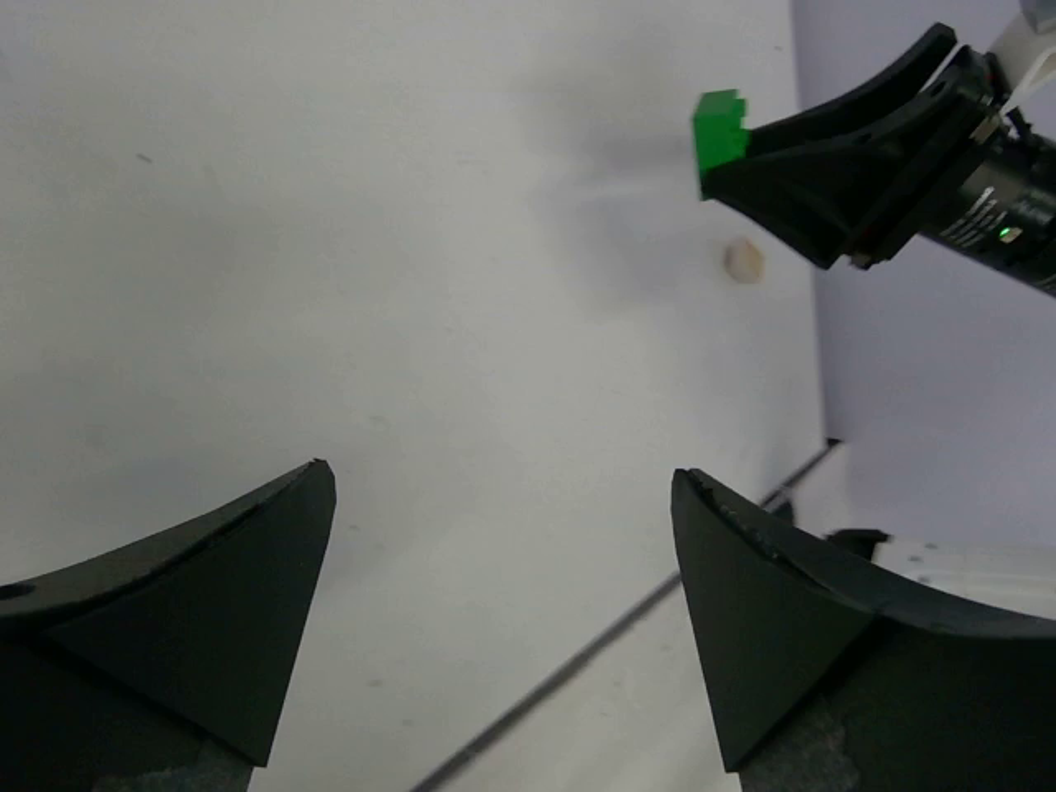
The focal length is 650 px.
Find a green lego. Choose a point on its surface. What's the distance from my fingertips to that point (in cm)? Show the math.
Where the fingertips would meet: pixel (500, 477), depth: about 14.9 cm
Green lego: pixel (720, 132), depth: about 33.1 cm
Ahead = object depth - fingertip depth = 33.1 - 14.9 = 18.2 cm
Right of the fingertips: about 10.6 cm
Down from the fingertips: about -15.6 cm
Distance = sqrt(ahead^2 + right^2 + down^2) = sqrt(18.2^2 + 10.6^2 + (-15.6)^2) = 26.2 cm
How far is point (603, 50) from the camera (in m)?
0.521
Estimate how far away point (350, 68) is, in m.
0.364
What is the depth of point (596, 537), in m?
0.535
